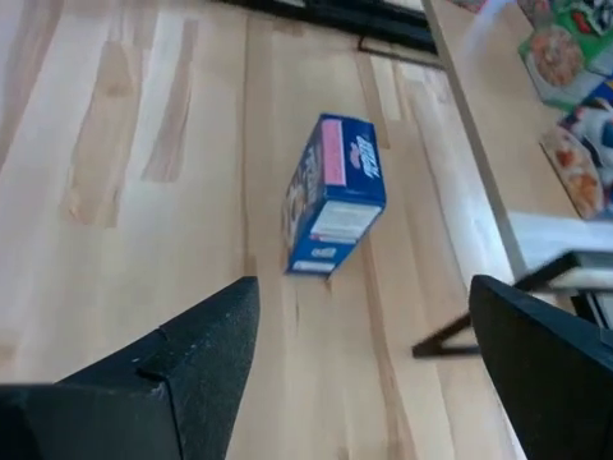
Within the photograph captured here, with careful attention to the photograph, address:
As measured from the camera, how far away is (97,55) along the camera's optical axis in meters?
0.42

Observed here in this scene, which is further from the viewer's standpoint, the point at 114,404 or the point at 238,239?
the point at 238,239

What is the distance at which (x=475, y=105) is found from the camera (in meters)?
0.30

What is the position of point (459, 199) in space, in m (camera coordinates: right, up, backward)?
(0.173, 0.034, -0.457)

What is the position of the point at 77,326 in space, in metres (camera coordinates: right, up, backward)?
(-0.157, -0.066, -0.294)

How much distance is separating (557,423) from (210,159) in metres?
0.36

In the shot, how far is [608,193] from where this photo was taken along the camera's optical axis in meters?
0.25

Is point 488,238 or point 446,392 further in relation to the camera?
point 488,238

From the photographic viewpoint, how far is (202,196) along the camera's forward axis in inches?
14.66

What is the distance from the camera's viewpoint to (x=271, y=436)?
0.29m

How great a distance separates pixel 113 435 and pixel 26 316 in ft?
0.97

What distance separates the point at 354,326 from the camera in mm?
348

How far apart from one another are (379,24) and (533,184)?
0.39 metres

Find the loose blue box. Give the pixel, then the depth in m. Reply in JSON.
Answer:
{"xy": [336, 192], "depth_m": 0.258}

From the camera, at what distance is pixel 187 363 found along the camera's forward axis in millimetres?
66

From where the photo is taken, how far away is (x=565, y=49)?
12.32 inches

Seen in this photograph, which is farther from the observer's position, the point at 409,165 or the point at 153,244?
the point at 409,165

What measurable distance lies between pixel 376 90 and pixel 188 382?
0.50 metres
